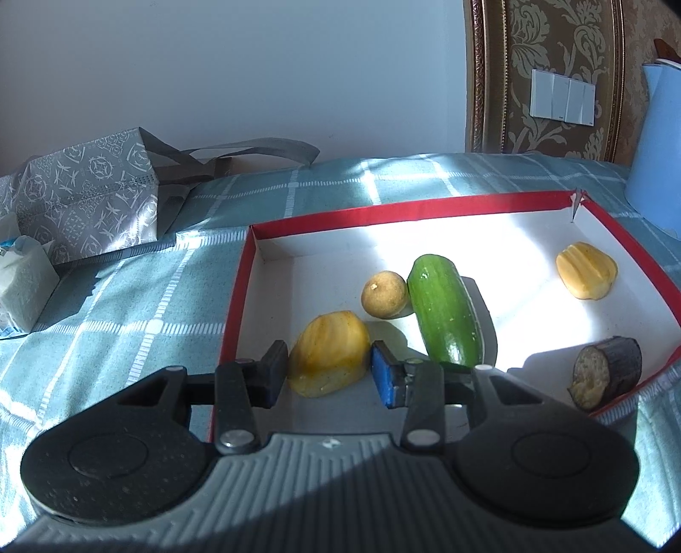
To look directly at the cucumber at (x=445, y=310), should a person sharing the camera's viewpoint turn left or right?
Right.
To hold on to the cucumber at (x=445, y=310) for as long as possible while panning, which way should the camera go, left or right?
Right.
